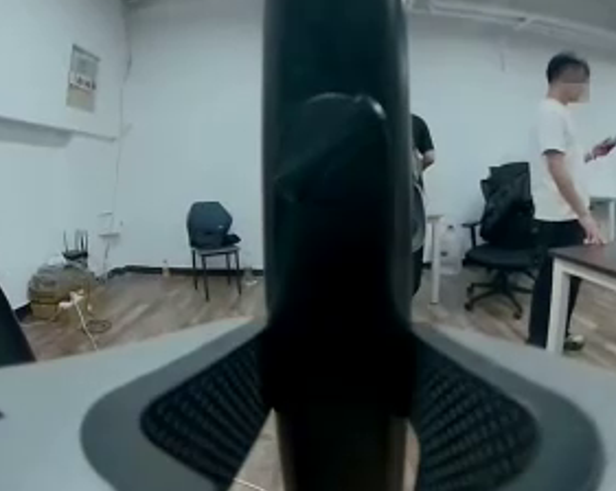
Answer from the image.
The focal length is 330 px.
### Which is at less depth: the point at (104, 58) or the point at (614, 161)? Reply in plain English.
That would be the point at (104, 58).

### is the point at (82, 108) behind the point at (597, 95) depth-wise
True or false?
False

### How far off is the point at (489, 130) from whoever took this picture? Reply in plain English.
3.04 m, roughly.

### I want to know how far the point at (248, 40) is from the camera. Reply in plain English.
About 2.95 m.

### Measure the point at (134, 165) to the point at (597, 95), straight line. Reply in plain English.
approx 5.52 m

